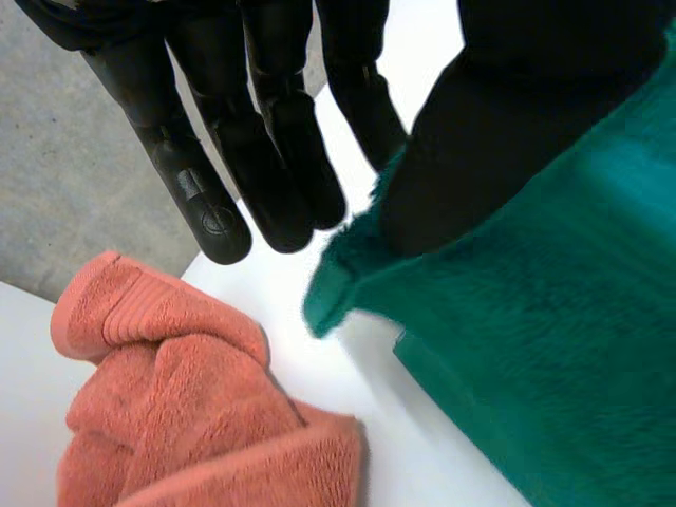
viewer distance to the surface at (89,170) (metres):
0.49
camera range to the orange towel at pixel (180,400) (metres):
0.22
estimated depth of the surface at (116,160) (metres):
0.50
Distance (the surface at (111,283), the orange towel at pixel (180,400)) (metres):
0.12
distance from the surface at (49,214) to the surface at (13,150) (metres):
0.08
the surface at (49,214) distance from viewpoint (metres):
0.49
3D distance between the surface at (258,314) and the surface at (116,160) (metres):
0.30
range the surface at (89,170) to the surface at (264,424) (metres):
0.43
